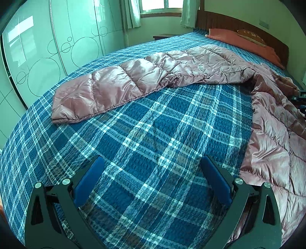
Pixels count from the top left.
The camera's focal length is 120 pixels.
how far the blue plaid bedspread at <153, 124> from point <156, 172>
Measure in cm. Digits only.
5.1
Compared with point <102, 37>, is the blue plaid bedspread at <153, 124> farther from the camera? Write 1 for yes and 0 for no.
0
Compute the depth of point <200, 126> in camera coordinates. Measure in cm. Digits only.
12.0
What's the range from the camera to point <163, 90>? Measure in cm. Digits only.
16.5
